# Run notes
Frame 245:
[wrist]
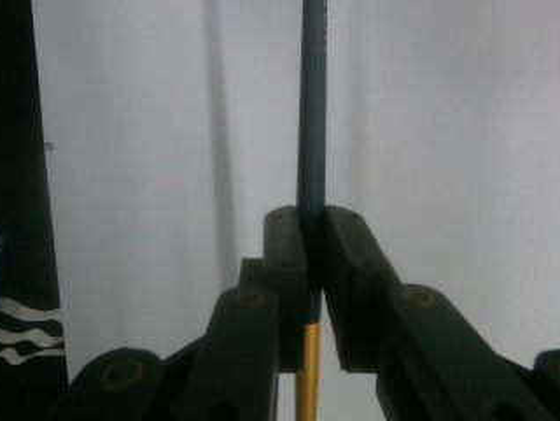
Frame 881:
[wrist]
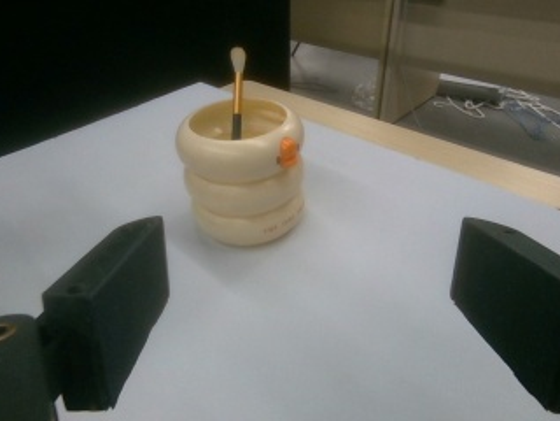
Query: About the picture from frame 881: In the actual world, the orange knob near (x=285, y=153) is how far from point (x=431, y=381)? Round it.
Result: They're about 18 cm apart.
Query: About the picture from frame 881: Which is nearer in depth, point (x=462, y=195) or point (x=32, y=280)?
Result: That's point (x=32, y=280).
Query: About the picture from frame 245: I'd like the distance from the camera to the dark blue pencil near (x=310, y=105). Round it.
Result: It's 8 cm away.
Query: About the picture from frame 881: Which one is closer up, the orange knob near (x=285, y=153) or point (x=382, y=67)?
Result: The orange knob near (x=285, y=153) is closer to the camera.
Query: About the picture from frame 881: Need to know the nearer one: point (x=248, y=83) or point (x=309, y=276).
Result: The closer one is point (x=309, y=276).
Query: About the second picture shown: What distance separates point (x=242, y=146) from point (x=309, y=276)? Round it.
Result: Somewhere around 11 cm.
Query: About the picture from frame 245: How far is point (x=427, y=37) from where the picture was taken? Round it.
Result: 18 cm.
